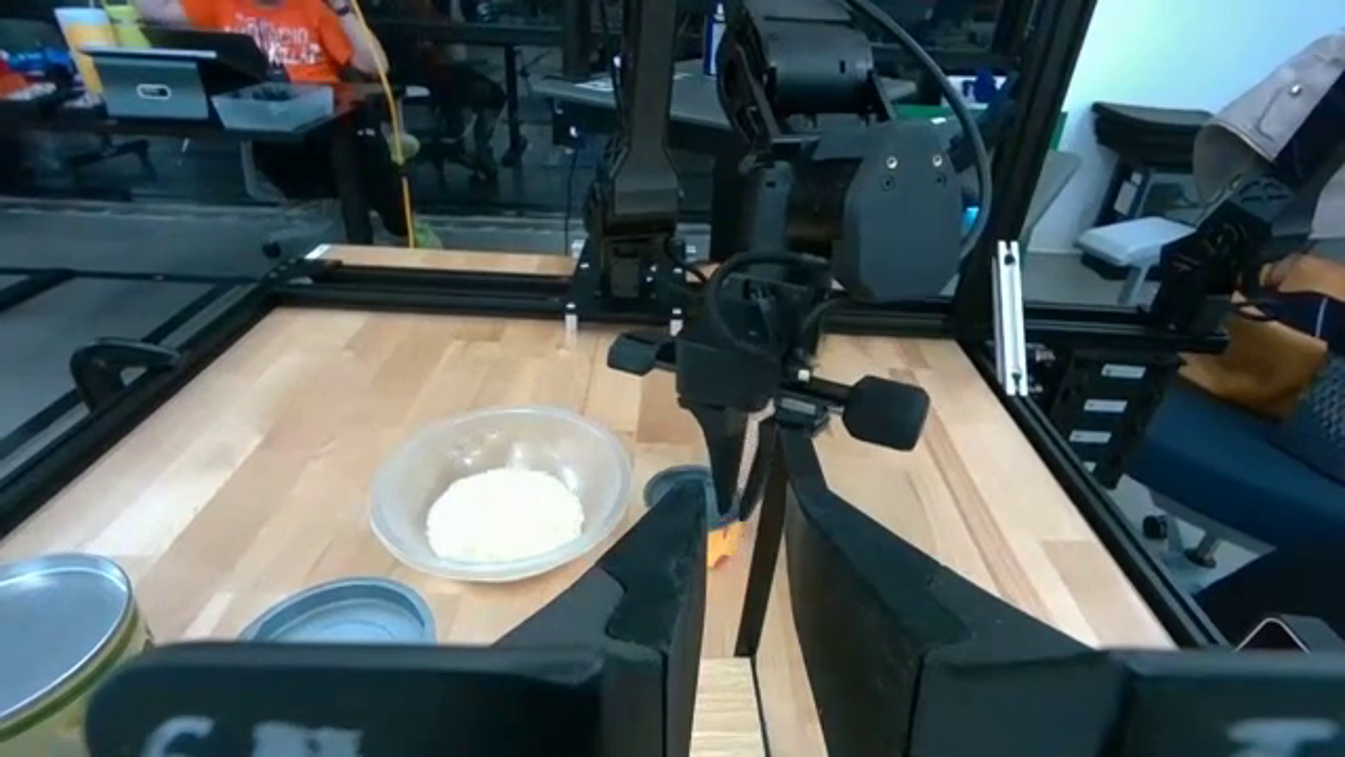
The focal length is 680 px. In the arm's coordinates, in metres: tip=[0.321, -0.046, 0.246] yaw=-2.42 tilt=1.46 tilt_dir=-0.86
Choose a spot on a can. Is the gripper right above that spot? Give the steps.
Can: pixel (72, 623)
Spot straight below the gripper: below the picture
Gap right in the picture ≈ -0.191 m
Gap up in the picture ≈ 0.064 m
Picture right, in the arm's axes = (cos(yaw), sin(yaw)) = (cos(-2.42), sin(-2.42)) = (-0.751, -0.661)
Picture up, in the arm's axes = (-sin(yaw), cos(yaw)) = (0.661, -0.751)
Move = gap right × picture right + gap up × picture up = -0.191 × (-0.751, -0.661) + 0.064 × (0.661, -0.751) = (0.186, 0.078) m
New position = tip + move = (0.321, -0.046) + (0.186, 0.078) = (0.507, 0.032) m
Length of the move = √(0.186² + 0.078²) = 0.202 m
Lined up (within 0.02 m)? 0.202 ≥ 0.02, so no
